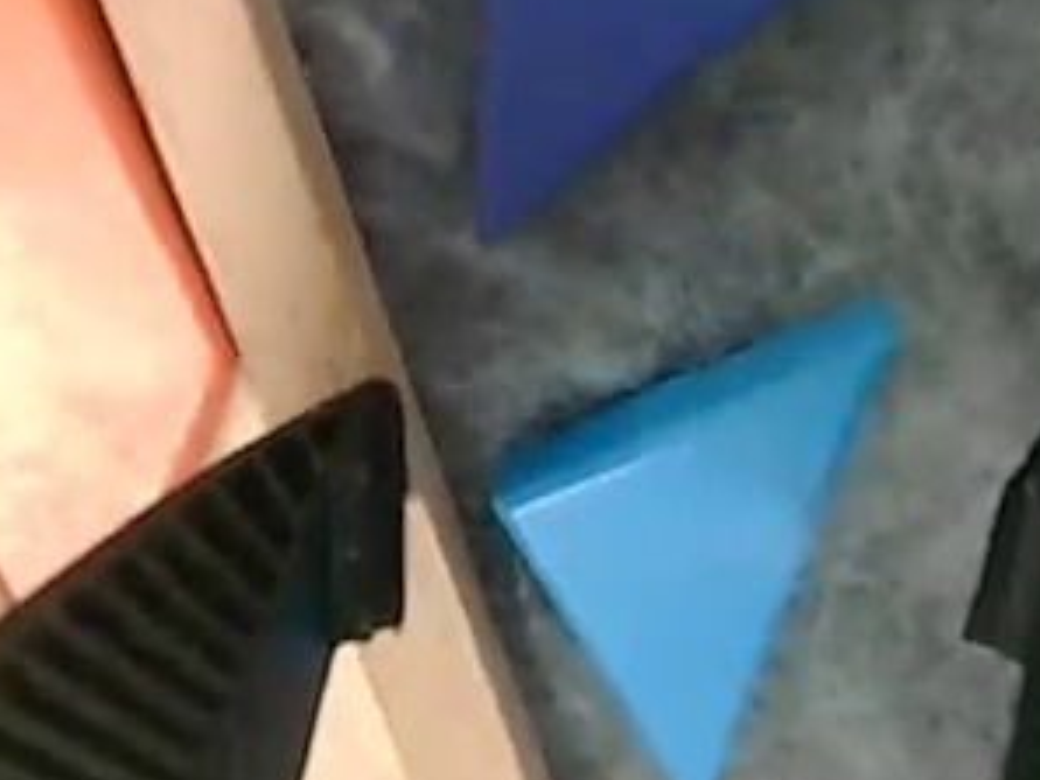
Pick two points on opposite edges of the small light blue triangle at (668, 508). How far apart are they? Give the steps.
Actual size ≈ 2.4 cm
Opposite edges: (523, 449), (808, 565)
Apparent size = √((808 - 523)² + (565 - 449)²) = 308 px
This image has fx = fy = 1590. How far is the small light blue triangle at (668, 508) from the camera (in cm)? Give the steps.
Depth = focal length · actual size / apparent size = 1590 · 2.4 / 308 = 12.4 cm
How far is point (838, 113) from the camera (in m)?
0.121
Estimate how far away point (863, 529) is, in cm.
13.4
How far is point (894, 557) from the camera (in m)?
0.134
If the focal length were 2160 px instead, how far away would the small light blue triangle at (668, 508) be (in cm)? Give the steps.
Depth = focal length · actual size / apparent size = 2160 · 2.4 / 308 = 16.8 cm
